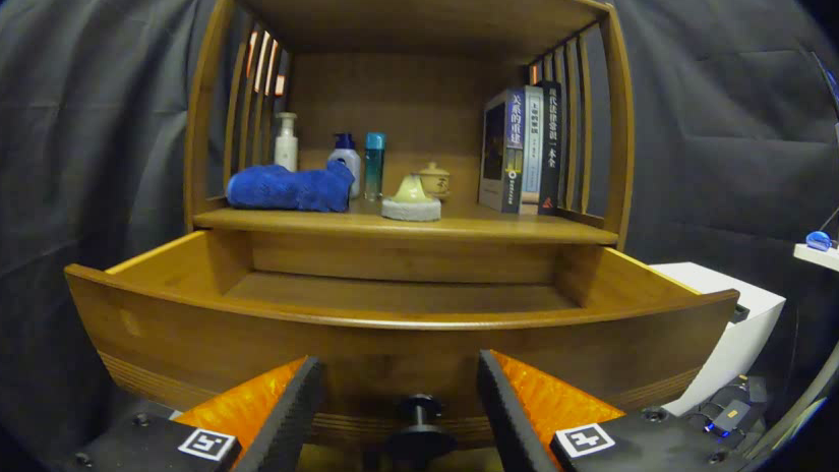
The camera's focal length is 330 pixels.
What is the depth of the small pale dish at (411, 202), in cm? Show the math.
True size ≈ 6.4 cm
Opposite edges: (384, 197), (434, 197)
Size in pixels = 434 - 384 = 50 px
Depth = focal length × true size / size in pixels = 330 × 6.4 / 50 = 42.2 cm
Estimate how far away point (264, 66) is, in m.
0.500
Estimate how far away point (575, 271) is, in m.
0.423
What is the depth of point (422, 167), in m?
0.697
